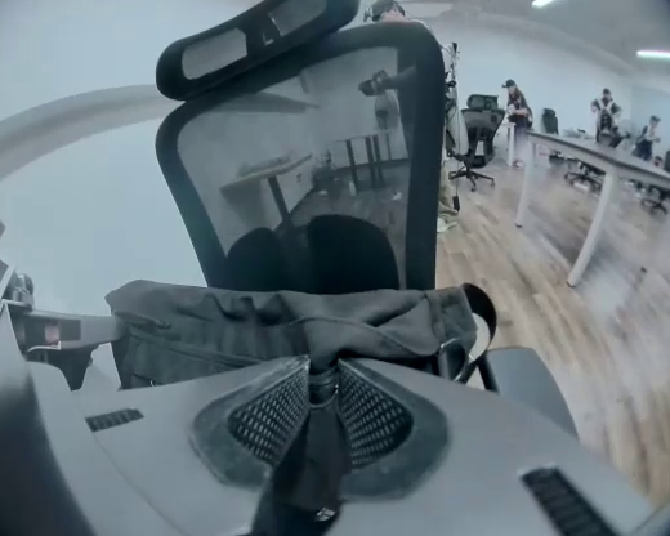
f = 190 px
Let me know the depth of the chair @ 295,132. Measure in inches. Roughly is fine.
10 in
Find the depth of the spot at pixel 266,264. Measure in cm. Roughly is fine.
32 cm
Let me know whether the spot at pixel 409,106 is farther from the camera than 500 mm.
nope
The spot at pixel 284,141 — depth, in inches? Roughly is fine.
10 in
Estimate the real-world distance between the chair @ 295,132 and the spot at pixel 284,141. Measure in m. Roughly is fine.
0.02 m
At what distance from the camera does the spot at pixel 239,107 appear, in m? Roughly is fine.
0.23 m
